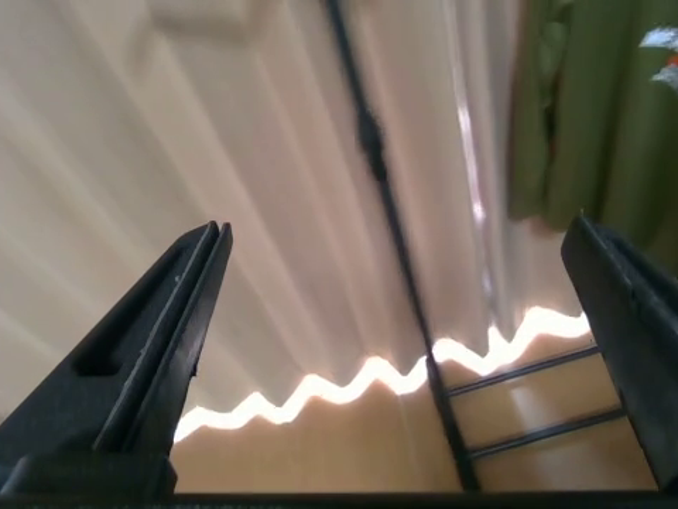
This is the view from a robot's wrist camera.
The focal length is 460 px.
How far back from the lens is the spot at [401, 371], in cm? 131.9 centimeters
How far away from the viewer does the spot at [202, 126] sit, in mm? 791 millimeters
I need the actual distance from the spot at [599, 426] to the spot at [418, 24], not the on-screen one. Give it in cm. 97.7 centimeters
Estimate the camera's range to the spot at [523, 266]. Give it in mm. 1046 millimeters
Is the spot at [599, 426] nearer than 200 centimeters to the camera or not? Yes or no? yes
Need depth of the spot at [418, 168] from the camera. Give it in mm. 882 millimeters
